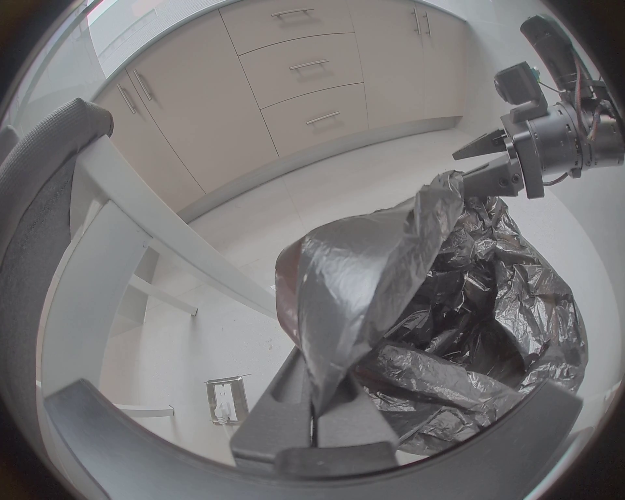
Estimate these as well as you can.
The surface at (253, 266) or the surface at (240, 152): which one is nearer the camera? The surface at (253, 266)
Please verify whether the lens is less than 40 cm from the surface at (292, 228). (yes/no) No
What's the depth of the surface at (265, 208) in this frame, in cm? About 67.3 cm
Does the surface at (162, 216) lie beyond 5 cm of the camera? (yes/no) Yes
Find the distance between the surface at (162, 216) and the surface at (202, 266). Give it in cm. About 5.2 cm
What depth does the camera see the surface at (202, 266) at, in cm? About 12.7 cm
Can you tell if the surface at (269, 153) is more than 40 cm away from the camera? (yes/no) Yes
